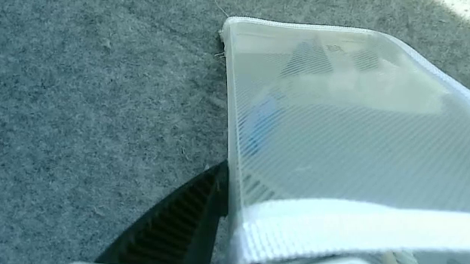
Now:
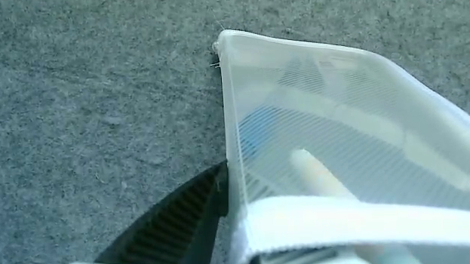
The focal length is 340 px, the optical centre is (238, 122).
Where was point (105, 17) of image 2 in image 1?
out of view
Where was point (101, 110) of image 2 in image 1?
[208, 88]
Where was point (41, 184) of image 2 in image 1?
[127, 140]
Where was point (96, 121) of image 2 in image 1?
[200, 97]
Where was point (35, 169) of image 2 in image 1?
[126, 123]
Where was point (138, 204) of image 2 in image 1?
hidden
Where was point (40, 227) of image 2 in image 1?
[112, 180]
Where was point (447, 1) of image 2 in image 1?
out of view
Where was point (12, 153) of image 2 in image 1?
[109, 100]
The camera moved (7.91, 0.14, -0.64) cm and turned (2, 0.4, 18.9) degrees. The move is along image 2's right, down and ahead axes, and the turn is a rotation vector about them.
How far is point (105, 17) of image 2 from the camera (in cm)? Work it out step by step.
Match in image 1: out of view, so can't triangulate
Depth by eye ≈ 27.5 cm
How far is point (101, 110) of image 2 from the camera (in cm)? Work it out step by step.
Match in image 1: (208, 88)
Lens distortion: small
Corrected for the turn = (208, 88) rotated by (-2, -0.4, -18.9) degrees = (198, 112)
Disparity in x = 198 − 101 = 97 px
Pixels from centre = 198 − 238 = -40 px
Depth = (focal length × move right − pixels from centre × move ahead) / disparity = (340 × 7.91 − (-40) × (-0.64)) / 97 = (2689.4 − 25.6) / 97 = 2663.8 / 97 = 27.5 cm
